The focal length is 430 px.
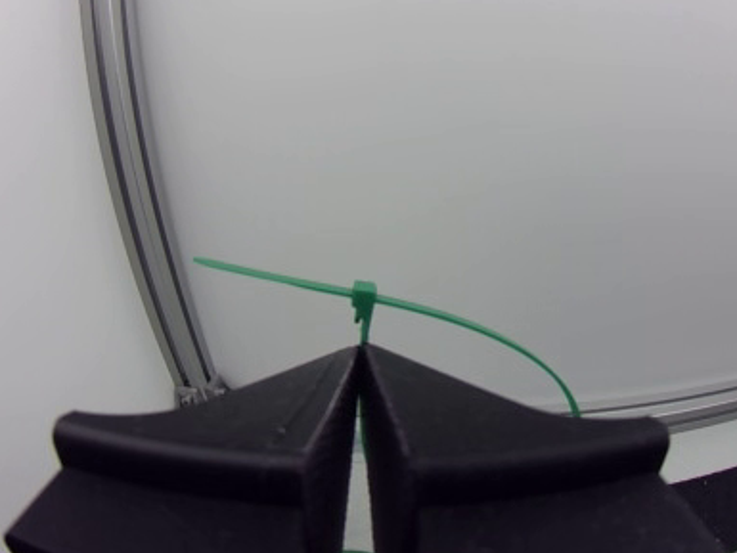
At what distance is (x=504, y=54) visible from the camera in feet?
0.988

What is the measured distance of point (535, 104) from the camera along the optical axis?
31.8cm

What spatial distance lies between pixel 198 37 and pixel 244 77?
2.38 inches

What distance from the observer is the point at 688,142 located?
307 mm

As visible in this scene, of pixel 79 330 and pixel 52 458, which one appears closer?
pixel 52 458

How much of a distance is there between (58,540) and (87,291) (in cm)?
38.3

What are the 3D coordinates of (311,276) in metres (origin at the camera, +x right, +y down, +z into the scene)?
(-0.057, 0.000, 0.429)

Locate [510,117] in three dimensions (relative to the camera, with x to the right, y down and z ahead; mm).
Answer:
(118, -129, 327)

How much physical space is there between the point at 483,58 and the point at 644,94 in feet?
0.487

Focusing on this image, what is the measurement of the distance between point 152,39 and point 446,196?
31.3cm

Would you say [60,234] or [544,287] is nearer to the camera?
[60,234]

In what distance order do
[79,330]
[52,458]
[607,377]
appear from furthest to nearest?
[607,377] → [79,330] → [52,458]

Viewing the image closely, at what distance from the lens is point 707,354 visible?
0.413 metres

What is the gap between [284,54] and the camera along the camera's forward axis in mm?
324

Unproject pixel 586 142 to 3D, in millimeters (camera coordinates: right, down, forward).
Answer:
(188, -111, 326)

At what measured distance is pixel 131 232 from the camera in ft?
1.228

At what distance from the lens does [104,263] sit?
0.359m

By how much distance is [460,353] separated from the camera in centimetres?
45.0

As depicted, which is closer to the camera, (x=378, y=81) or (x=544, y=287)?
(x=378, y=81)

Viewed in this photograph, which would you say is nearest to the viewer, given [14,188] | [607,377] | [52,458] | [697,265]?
[14,188]

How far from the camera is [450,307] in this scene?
424mm

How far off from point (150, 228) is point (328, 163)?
0.183 metres

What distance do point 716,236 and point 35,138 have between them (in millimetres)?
639
